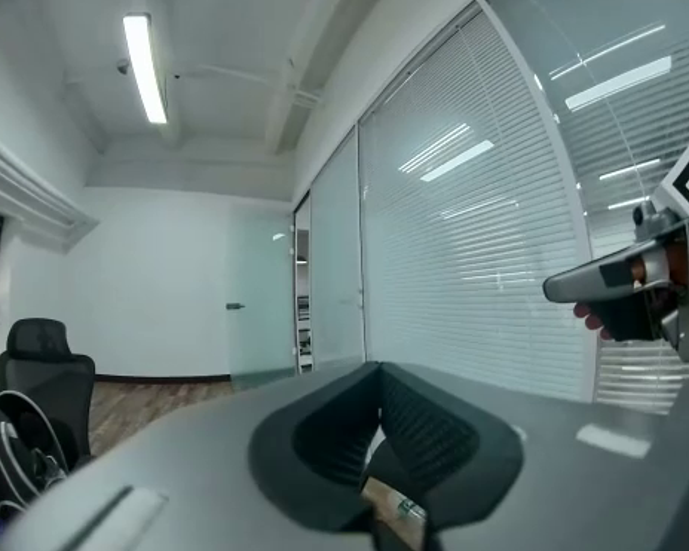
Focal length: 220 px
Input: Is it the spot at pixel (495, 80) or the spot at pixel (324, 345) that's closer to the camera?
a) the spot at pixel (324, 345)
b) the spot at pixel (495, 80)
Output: b)
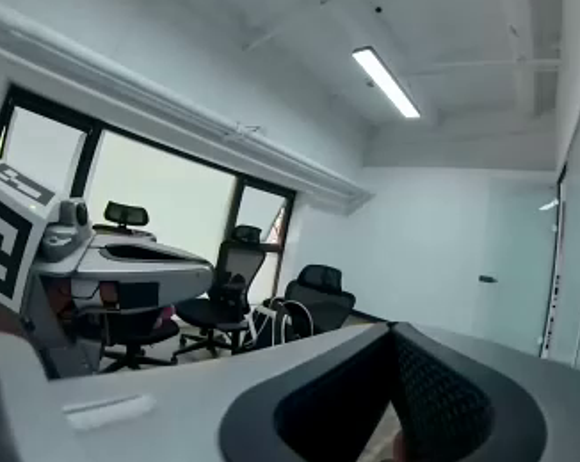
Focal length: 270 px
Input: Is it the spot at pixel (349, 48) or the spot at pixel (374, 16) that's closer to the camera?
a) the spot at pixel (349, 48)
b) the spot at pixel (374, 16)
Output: b)
